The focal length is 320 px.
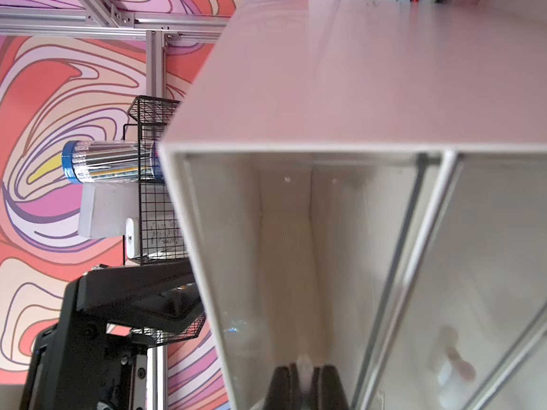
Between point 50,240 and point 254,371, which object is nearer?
point 254,371

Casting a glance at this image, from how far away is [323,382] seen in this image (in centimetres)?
8.4

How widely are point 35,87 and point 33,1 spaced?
143 millimetres

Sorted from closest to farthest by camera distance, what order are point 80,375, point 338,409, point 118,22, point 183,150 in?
point 183,150 → point 338,409 → point 80,375 → point 118,22

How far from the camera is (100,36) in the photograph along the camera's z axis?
0.68 m

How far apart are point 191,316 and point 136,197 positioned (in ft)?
1.10

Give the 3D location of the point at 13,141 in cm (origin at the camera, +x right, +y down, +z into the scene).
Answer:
(-49.7, -11.5, 67.9)

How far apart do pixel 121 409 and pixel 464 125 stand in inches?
8.33

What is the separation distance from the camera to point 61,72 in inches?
26.92

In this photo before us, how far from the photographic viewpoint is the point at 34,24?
2.174 feet

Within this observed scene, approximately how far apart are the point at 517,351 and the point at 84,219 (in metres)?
0.49

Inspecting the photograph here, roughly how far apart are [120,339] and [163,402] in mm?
540

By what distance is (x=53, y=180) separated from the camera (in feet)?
2.22

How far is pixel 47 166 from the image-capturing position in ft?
2.22

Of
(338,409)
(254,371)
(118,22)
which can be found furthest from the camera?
(118,22)

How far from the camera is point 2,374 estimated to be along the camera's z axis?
2.174 ft

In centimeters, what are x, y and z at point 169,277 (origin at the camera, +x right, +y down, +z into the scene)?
(-5.5, 3.7, 18.1)

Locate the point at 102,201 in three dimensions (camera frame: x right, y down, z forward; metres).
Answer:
(-0.226, -0.005, 0.458)

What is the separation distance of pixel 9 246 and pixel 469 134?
0.82 meters

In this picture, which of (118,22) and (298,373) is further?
(118,22)

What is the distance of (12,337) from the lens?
0.67m

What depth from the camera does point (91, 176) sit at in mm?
544

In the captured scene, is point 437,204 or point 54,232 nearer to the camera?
point 437,204
